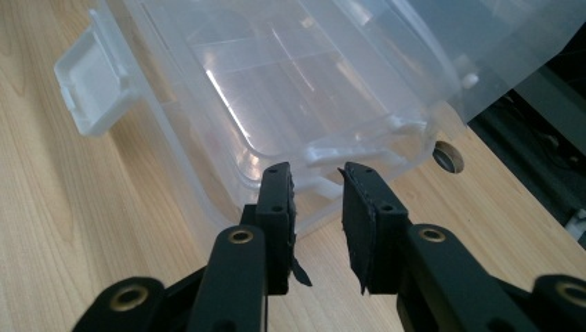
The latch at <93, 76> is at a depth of 20.7 centimeters.
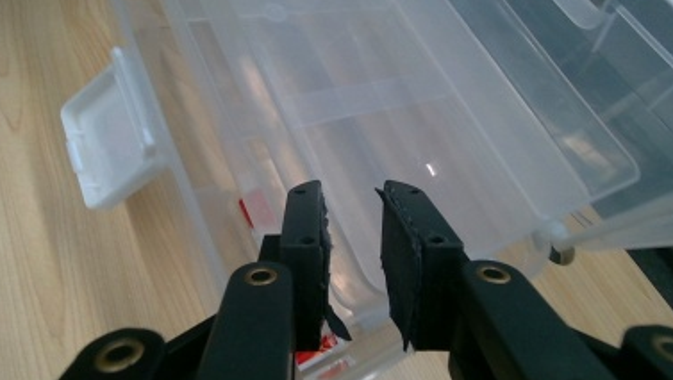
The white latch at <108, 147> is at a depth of 19.8 centimeters.
